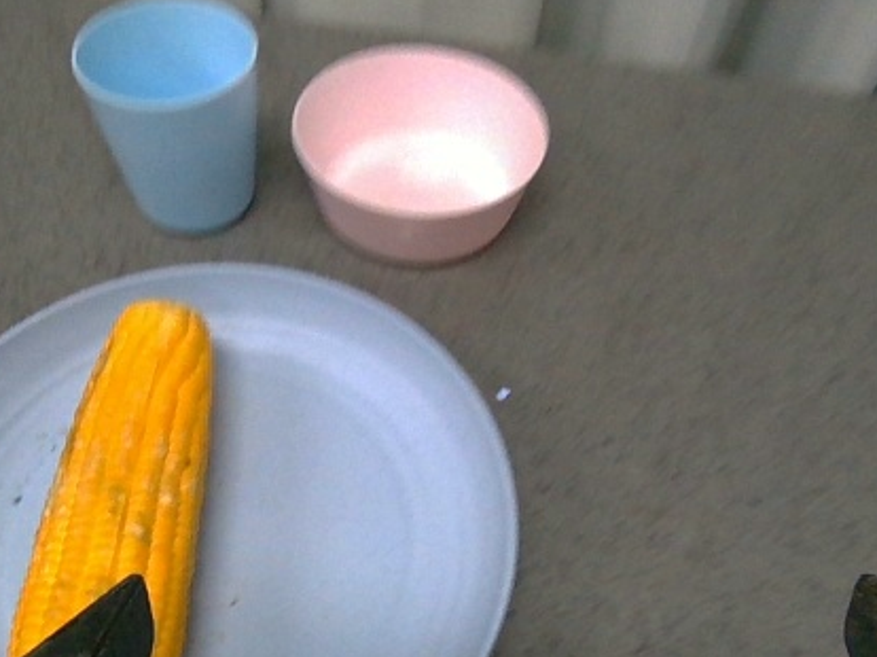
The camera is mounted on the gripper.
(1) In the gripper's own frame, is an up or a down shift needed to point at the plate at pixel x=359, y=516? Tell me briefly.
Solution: It's down.
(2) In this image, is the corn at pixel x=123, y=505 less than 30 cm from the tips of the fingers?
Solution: Yes.
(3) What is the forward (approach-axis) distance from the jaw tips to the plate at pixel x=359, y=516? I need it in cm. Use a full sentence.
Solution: The plate at pixel x=359, y=516 lies ahead of the gripper tips, along the gripper axis, by 18.3 cm.
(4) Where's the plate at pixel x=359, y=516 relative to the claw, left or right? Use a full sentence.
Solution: Aligning the TCP with the plate at pixel x=359, y=516 requires a shift to the left.
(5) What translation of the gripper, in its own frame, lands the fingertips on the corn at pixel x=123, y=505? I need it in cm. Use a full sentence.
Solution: It's 10.2 cm to the left, 9.2 cm down and 14.2 cm forward in the gripper's frame.
